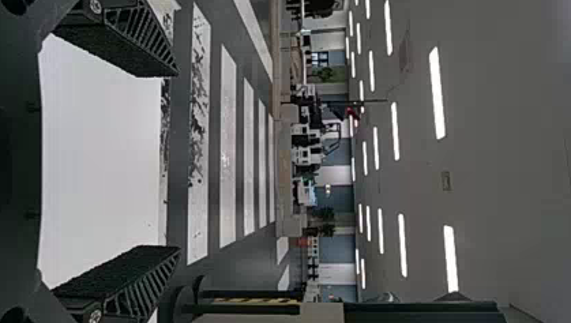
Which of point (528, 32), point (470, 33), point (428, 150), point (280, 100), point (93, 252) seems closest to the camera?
point (93, 252)

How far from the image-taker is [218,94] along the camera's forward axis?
3163mm

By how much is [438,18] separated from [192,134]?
364.8cm

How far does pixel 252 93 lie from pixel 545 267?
158.53 inches

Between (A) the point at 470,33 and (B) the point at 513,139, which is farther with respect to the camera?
(A) the point at 470,33

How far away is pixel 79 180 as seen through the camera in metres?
0.420

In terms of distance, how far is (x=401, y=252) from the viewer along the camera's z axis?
20.043 ft

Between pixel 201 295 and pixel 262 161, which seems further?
pixel 262 161

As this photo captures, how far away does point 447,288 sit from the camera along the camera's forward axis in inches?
152.99

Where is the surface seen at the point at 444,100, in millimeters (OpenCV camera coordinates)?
(2089, -806, 3825)

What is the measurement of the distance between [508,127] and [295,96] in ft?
16.981

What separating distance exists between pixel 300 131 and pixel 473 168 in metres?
6.426

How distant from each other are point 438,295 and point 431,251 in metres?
0.609

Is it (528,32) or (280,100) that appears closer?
(528,32)

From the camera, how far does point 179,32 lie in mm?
2320

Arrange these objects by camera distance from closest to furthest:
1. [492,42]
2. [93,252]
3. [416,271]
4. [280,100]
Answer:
[93,252], [492,42], [416,271], [280,100]

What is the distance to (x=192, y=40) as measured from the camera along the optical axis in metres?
2.560

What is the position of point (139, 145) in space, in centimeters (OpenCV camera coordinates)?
(-27.6, -3.1, 56.2)

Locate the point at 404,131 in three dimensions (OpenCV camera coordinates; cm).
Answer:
(231.8, -58.8, 574.3)

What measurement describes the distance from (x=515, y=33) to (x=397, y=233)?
4.930 metres

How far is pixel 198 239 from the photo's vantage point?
2.569 meters

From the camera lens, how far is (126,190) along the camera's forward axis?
518 mm

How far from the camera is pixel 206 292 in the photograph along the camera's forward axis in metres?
2.548
